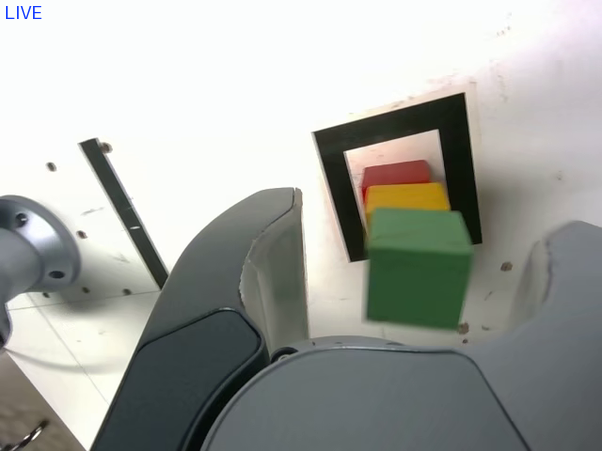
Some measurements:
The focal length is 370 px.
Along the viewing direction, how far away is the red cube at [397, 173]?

0.23 meters

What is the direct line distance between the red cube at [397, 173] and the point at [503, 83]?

0.08 meters

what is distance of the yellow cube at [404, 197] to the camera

0.19 meters

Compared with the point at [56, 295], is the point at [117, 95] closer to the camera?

Yes

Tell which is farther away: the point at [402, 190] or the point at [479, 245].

The point at [479, 245]

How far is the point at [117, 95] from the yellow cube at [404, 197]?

0.22 meters

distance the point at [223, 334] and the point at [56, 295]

0.41 meters

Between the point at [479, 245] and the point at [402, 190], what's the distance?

0.10 meters

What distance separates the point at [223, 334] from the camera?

0.07 meters

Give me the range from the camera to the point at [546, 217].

0.24 meters

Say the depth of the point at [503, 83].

0.21 meters

